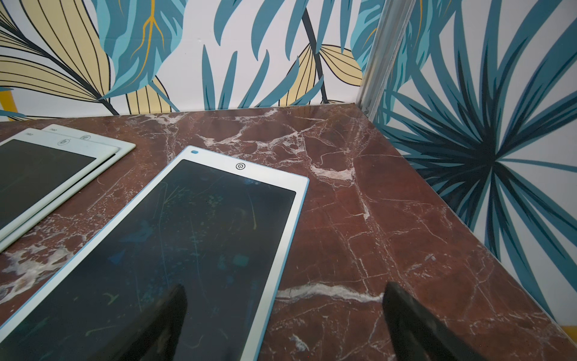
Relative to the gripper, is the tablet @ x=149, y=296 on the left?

Yep

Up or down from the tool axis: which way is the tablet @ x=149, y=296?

Down

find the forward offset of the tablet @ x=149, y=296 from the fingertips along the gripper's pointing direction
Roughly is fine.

5 cm

